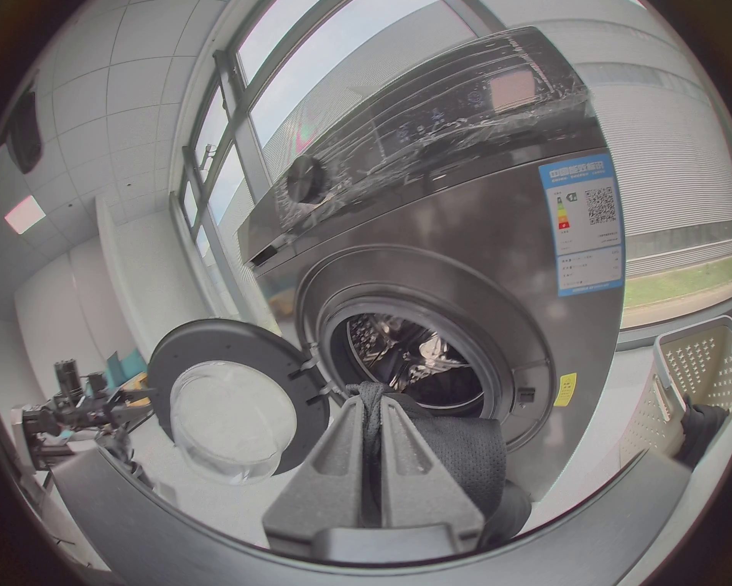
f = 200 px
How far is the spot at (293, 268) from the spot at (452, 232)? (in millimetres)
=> Roughly 252 mm in a straight line.
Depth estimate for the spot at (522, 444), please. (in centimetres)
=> Looks like 21.5 cm.
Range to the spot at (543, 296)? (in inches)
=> About 5.7 in.
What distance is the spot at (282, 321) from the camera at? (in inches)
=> The depth is 17.1 in.
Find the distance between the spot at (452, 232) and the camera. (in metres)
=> I'd say 0.169 m.
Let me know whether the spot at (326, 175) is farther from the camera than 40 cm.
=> No
